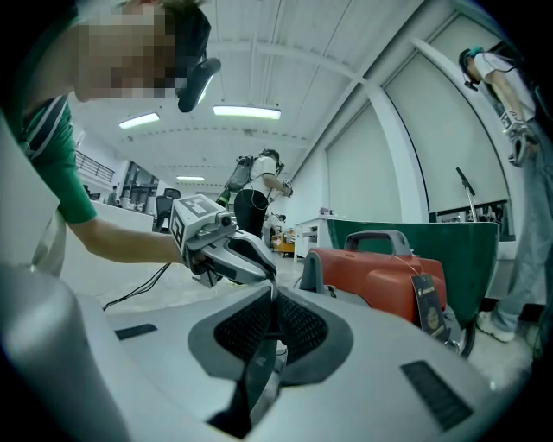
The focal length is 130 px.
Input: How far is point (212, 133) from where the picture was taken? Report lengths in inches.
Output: 102.2 inches.
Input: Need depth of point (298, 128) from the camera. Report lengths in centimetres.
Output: 255.3 centimetres.
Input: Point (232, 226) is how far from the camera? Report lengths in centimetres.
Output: 23.0 centimetres.
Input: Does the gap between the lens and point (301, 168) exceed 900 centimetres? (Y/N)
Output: N.
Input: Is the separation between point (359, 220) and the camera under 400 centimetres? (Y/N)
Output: Y.
